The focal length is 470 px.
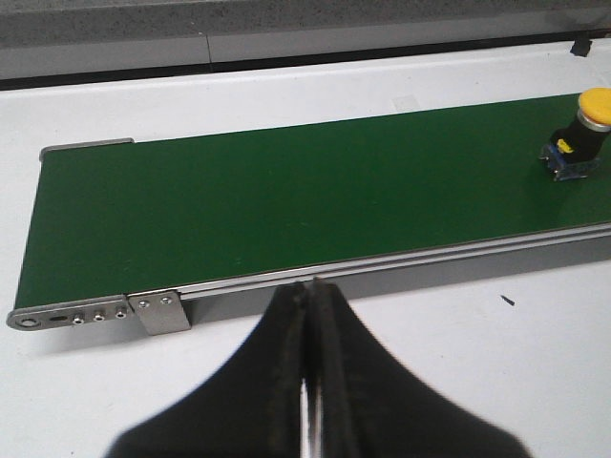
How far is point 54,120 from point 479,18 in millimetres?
522

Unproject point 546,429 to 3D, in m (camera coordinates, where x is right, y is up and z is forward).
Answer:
(0.182, -0.166, 0.359)

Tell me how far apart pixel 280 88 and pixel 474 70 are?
0.252 meters

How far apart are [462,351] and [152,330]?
0.834ft

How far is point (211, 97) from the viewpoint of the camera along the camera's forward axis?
562 millimetres

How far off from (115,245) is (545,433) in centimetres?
35.3

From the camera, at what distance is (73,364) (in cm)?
37.4

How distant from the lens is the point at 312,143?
1.402 feet

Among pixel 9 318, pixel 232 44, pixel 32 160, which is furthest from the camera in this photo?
pixel 232 44

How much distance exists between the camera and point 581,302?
42.2 centimetres

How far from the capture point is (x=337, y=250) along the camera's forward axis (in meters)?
0.360

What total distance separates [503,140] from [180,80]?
0.374 metres

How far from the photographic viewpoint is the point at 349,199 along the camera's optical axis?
1.279 ft

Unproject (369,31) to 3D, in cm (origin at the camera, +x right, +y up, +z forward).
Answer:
(7.9, 22.0, 58.6)

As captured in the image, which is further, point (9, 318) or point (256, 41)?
point (256, 41)

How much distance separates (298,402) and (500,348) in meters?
0.359

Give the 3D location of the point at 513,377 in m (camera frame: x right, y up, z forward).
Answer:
(0.166, -0.134, 0.381)

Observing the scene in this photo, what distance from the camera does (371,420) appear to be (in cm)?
5.7

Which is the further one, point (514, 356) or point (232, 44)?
point (232, 44)

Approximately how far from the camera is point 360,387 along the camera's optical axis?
67mm

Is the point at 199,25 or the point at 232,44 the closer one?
the point at 199,25

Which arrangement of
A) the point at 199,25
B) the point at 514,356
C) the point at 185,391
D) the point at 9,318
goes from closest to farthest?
the point at 9,318, the point at 185,391, the point at 514,356, the point at 199,25

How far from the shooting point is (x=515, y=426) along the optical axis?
359 millimetres
